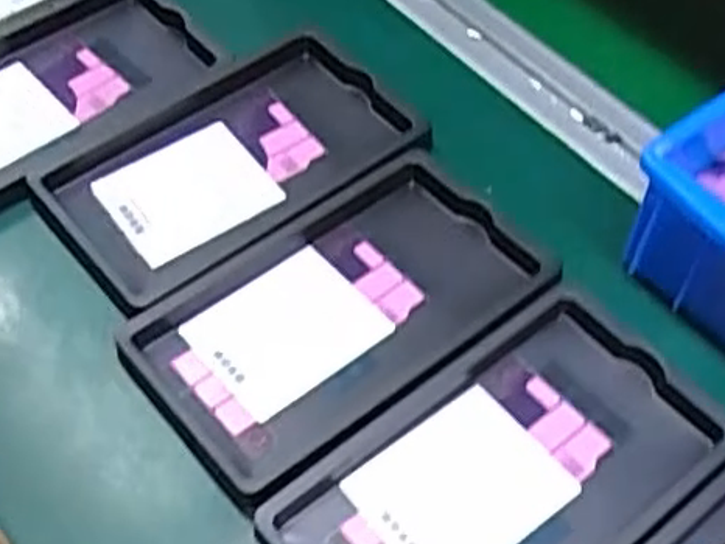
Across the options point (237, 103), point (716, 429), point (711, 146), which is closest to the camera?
point (716, 429)

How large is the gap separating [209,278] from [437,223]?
103mm

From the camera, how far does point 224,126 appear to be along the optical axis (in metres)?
0.459

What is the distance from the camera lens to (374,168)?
43.1 centimetres

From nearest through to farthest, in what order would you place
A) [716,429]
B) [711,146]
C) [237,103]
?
1. [716,429]
2. [711,146]
3. [237,103]

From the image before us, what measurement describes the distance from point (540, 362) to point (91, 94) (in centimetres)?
24.8

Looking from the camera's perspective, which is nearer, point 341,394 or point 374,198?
point 341,394

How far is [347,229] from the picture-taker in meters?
0.420

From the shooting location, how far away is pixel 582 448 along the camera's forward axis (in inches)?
14.31

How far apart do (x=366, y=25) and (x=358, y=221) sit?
15.5cm

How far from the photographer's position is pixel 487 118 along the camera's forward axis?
1.613 ft

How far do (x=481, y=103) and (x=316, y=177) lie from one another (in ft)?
0.350

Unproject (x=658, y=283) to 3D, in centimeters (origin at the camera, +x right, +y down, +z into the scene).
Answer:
(11.9, 0.5, 40.0)

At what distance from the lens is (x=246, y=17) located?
600mm

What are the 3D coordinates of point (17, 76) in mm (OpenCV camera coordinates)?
(-165, -93, 476)

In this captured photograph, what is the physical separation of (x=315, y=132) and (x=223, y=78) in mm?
50

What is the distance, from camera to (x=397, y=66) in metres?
0.530

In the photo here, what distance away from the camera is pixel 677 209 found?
1.186ft

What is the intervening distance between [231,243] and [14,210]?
0.098m

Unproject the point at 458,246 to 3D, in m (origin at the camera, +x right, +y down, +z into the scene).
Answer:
(0.041, -0.011, 0.424)

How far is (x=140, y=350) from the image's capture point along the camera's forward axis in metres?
0.379

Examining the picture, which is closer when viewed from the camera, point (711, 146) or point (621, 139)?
point (711, 146)
